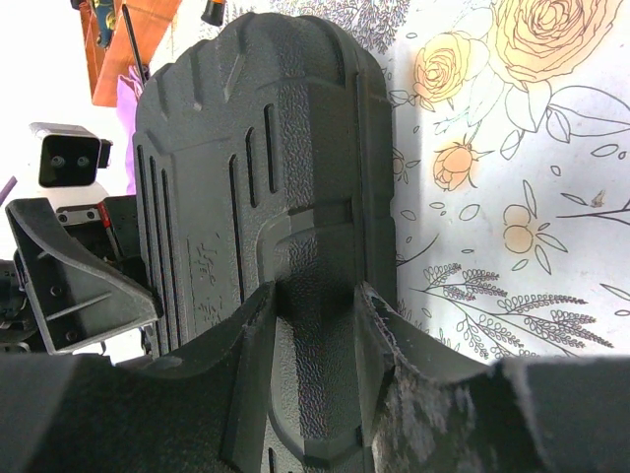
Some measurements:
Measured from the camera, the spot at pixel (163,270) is 21cm away.
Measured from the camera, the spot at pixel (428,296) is 17cm away.
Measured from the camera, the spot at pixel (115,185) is 66cm away.
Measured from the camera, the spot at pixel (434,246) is 17cm away.
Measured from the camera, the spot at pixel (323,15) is 21cm away.
